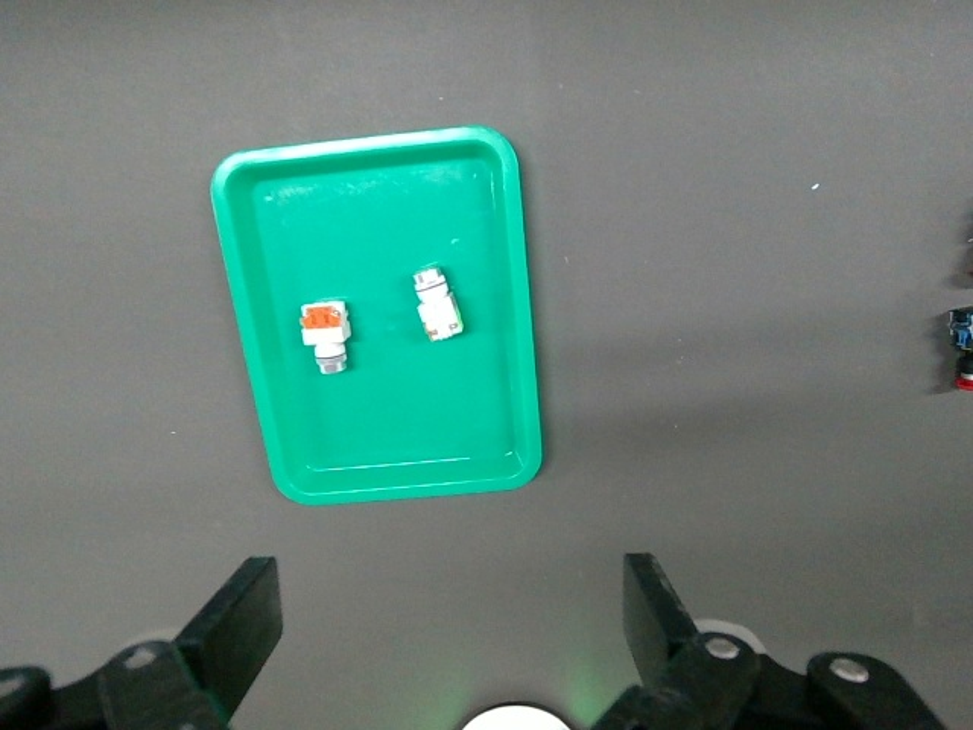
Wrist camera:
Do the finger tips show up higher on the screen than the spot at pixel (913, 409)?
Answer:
no
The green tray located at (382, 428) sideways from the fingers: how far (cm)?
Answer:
left 10 cm
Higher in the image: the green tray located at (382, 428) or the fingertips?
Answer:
the green tray located at (382, 428)
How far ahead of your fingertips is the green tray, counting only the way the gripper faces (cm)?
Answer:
42 cm
